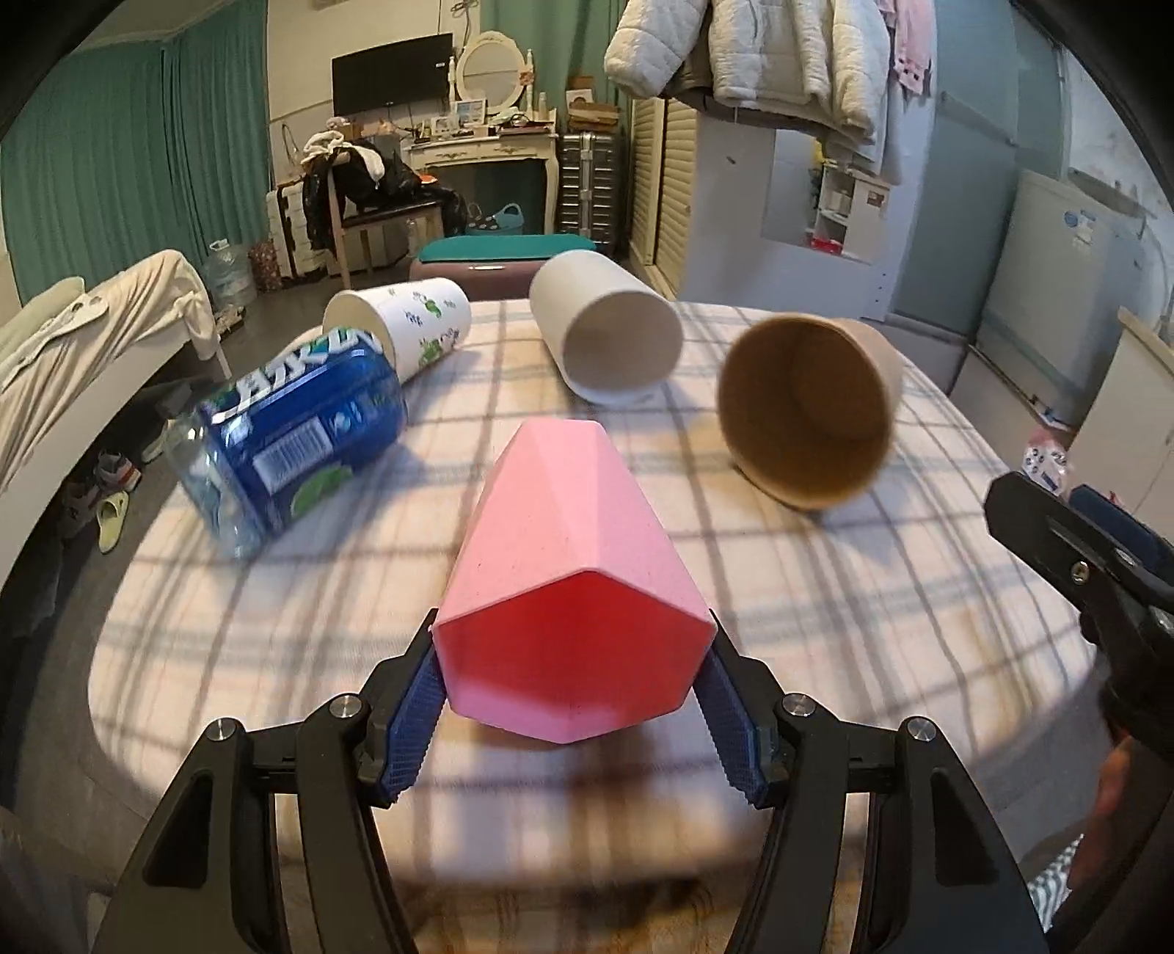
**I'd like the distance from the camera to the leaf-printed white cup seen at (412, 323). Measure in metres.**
0.231 metres

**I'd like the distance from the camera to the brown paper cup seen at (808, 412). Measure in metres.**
0.236 metres

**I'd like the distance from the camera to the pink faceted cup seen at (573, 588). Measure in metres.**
0.089 metres

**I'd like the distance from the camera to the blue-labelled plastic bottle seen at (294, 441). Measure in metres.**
0.158 metres

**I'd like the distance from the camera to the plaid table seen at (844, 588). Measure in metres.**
0.164 metres

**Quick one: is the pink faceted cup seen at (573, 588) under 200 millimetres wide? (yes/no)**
yes

